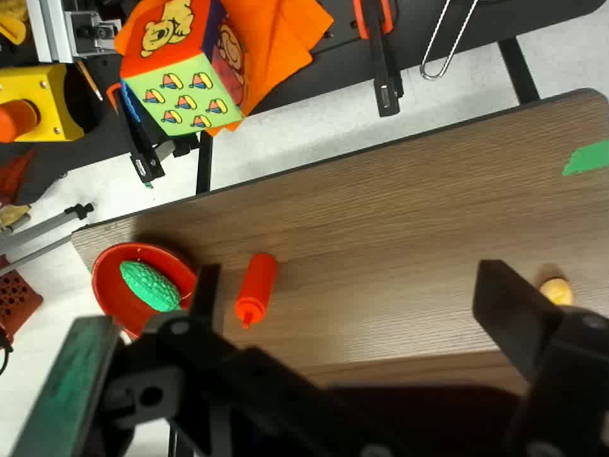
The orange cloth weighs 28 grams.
Calculate the distance from the red bowl at pixel x=107, y=282 to the surface at x=32, y=176. Report lengths in cm.
That's roughly 93.6 centimeters.

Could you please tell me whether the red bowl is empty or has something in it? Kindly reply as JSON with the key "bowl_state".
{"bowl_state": "has something in it"}

Is it the case that the surface at x=32, y=176 is closer to the camera than the surface at x=132, y=407?
no

How far does the camera sit from the surface at x=425, y=155? Report lengths in cm.
It's about 48.6 centimeters away.

Please tell me the depth of the red bowl at pixel x=107, y=282 as seen from the camera. Report lengths in cm.
That's 59.6 centimeters.

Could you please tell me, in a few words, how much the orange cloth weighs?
28 grams

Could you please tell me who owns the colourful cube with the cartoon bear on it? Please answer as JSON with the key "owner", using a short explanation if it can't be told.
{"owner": "can't tell from the photo"}

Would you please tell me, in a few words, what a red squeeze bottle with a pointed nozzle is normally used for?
Dispensing sauce such as ketchup

